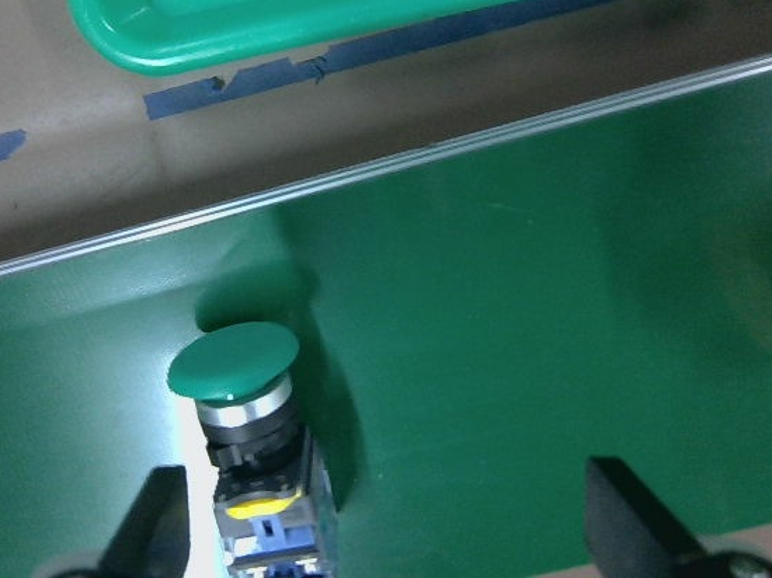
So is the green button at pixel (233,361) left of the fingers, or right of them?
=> In the photo, the green button at pixel (233,361) is found to the left of the gripper.
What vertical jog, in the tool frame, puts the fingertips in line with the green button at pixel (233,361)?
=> The up/down offset of the green button at pixel (233,361) from the tool axis, in the end effector's frame, is 0.021 m up.
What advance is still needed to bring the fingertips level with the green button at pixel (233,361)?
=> The remaining forward travel before the fingers are even with the green button at pixel (233,361) is 0.027 m.
